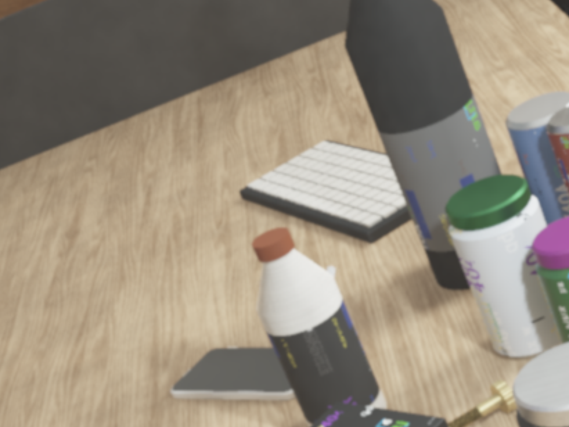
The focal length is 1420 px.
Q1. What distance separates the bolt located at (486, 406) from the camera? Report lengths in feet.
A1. About 3.3 feet.

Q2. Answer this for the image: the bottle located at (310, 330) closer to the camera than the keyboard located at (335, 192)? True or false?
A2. True.

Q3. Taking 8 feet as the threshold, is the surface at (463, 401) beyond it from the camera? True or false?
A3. False.

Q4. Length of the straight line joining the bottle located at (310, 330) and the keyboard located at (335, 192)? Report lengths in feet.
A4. About 1.6 feet.

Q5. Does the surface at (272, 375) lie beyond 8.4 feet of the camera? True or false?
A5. False.

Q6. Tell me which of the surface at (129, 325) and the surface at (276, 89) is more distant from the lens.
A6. The surface at (276, 89).

